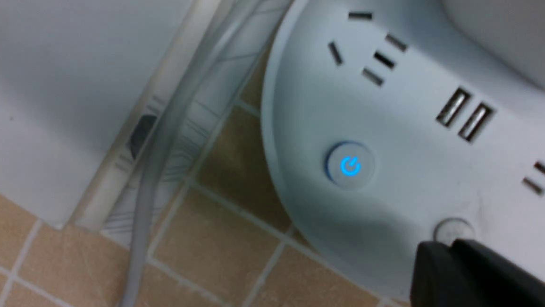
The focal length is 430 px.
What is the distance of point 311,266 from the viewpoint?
17.9 cm

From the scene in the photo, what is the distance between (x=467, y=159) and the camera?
5.43 inches

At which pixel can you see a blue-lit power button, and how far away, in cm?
(349, 166), 14.1 cm

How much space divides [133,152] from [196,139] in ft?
0.090

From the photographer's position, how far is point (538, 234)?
138 millimetres

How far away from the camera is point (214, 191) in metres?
0.180

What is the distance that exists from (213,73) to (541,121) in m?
0.118

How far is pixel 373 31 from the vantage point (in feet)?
0.452

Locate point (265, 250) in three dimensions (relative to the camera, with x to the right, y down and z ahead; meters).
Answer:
(-0.003, 0.041, 0.180)

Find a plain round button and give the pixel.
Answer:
[453, 229]

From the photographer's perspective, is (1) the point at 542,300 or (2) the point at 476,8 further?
(2) the point at 476,8

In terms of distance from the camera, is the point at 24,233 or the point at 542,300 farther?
the point at 24,233

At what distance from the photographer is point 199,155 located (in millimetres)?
179

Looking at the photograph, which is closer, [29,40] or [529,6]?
[529,6]

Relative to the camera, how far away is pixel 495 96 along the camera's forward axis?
0.444ft

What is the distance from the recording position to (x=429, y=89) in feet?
0.450

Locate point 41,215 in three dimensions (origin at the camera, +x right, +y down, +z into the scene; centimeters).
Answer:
(-7.8, 2.1, 14.9)

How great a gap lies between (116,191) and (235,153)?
0.156 ft

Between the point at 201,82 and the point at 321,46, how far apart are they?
0.053 meters
